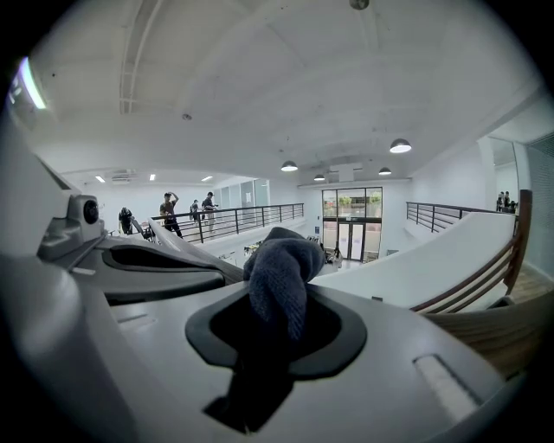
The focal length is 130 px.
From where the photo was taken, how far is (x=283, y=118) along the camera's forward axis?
3.073 metres

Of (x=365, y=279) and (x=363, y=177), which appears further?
(x=363, y=177)

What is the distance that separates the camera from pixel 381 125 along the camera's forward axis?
269.8cm

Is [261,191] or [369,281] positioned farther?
[261,191]

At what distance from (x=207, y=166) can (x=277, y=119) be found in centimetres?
233.9

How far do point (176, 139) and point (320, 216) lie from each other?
293.03 inches

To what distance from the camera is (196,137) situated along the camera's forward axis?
105.27 inches

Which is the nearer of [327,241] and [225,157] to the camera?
[225,157]

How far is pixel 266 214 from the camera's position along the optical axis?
5685 mm

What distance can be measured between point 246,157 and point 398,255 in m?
4.610

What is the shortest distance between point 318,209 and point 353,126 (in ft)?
16.535

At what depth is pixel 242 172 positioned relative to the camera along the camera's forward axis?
4.241 meters

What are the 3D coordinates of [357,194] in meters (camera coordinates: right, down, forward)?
(4.240, -1.307, 6.527)

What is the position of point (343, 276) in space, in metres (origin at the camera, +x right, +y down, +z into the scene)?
(0.801, 0.743, 1.482)

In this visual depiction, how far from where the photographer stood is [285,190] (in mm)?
6654

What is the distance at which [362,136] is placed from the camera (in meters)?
3.493

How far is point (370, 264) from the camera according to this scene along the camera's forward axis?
129.1cm
